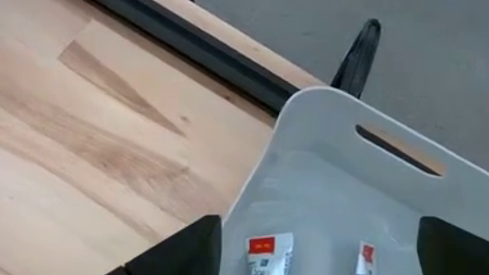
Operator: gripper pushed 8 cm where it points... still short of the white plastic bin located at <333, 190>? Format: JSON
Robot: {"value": true}
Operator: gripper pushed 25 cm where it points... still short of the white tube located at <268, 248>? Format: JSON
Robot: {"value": false}
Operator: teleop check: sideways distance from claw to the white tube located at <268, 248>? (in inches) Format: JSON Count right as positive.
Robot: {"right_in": -0.7}
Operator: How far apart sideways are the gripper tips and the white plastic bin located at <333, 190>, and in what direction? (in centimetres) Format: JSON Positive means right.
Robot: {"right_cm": 2.6}
